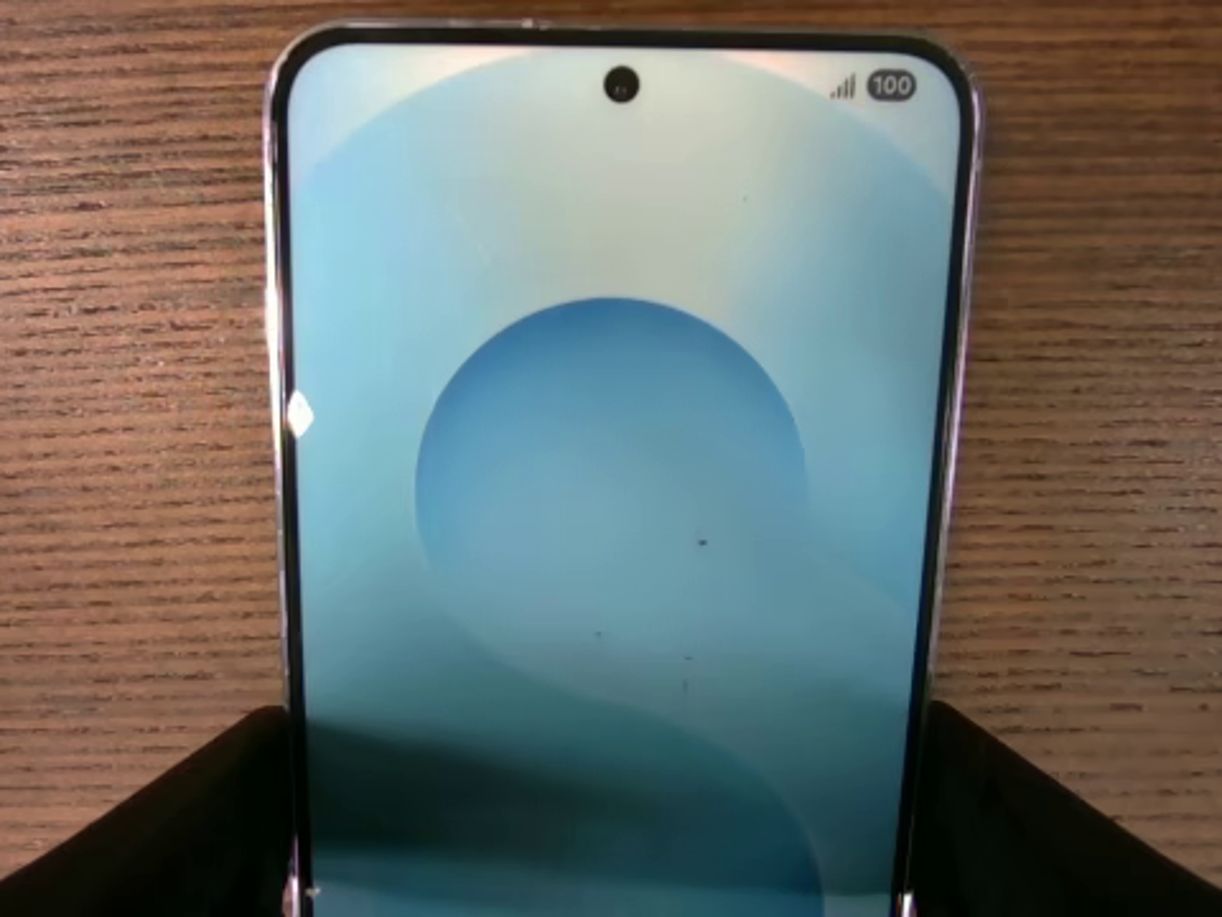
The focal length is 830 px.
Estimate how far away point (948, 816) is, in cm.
8.1
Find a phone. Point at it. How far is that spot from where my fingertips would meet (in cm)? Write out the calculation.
Where the fingertips would meet: at (594, 753), depth ≈ 9.5 cm
Phone: at (619, 227), depth ≈ 8.2 cm
Ahead = object depth - fingertip depth = 8.2 - 9.5 = -1.3 cm
Right of the fingertips ≈ 0.3 cm
Down from the fingertips ≈ -5.7 cm
Distance = √(ahead² + right² + down²) = √((-1.3)² + 0.3² + (-5.7)²) = 5.9 cm
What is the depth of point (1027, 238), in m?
0.092
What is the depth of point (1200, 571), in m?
0.098
